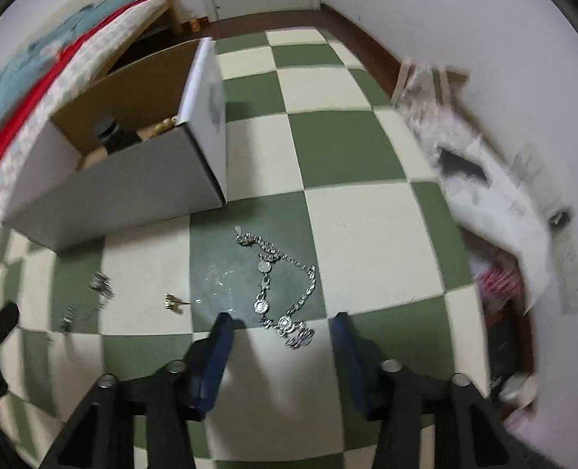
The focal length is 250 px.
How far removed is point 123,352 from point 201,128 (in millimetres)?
141

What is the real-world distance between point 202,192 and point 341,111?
135mm

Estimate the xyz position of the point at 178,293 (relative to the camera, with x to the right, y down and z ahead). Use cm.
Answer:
(-6.5, 3.4, 13.3)

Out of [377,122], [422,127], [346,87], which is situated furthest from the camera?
[422,127]

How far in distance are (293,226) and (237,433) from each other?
126 millimetres

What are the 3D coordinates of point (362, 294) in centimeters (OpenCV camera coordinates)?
(4.1, 3.3, 12.9)

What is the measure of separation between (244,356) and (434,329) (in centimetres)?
11.0

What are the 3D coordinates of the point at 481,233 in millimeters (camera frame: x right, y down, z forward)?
(373, -11, 372)

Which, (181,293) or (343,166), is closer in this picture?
(181,293)

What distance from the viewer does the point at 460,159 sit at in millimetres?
466

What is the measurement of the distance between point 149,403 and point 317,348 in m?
0.09

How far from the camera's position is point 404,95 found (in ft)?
1.65

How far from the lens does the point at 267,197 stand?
0.512 ft

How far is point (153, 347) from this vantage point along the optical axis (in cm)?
12.0

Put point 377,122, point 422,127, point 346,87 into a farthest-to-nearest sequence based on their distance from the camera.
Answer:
point 422,127, point 346,87, point 377,122

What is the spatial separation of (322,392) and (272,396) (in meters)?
0.03

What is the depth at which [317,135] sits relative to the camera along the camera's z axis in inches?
6.96

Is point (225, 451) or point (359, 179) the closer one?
point (225, 451)

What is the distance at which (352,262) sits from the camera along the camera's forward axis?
0.14 metres

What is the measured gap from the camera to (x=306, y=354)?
118 millimetres

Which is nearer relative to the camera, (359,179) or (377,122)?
(359,179)

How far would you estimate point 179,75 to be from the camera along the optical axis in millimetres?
160

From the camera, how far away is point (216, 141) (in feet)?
0.46
